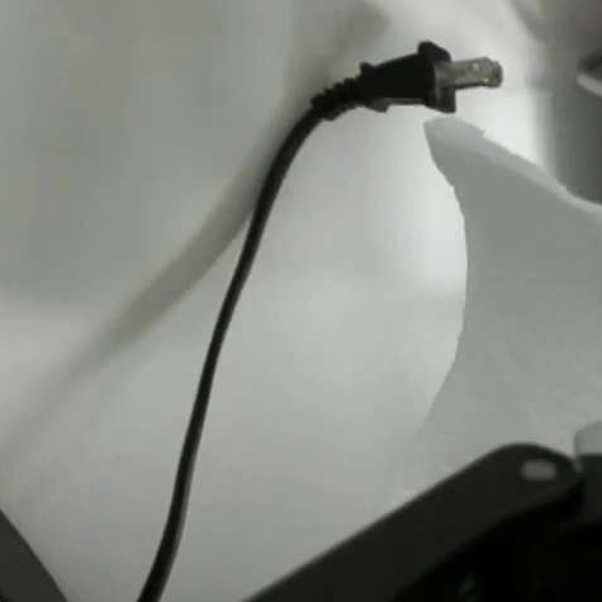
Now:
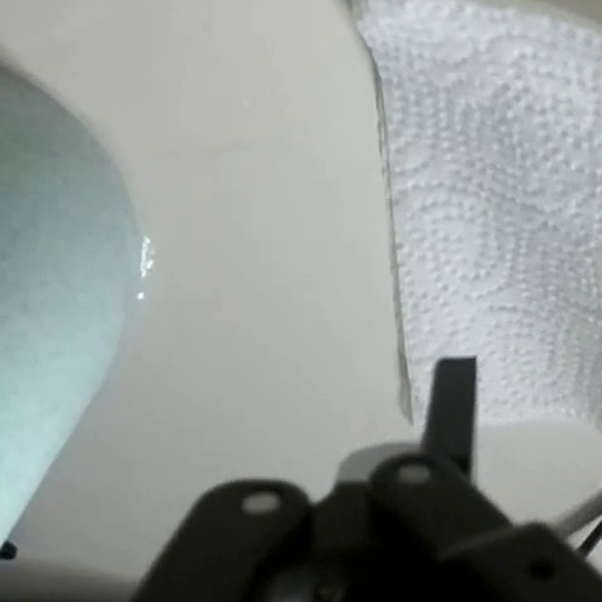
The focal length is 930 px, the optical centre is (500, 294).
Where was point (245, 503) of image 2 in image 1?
on the gripper
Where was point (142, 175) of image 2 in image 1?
out of view
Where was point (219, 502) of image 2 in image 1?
on the gripper
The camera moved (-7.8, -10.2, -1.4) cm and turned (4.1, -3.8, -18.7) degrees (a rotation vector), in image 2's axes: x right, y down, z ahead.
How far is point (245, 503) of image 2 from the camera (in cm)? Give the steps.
Same point in image 1: it moves with the camera, so can't triangulate
Depth ≈ 11.1 cm
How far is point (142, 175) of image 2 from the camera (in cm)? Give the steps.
Same point in image 1: out of view, so can't triangulate
Depth ≈ 22.6 cm
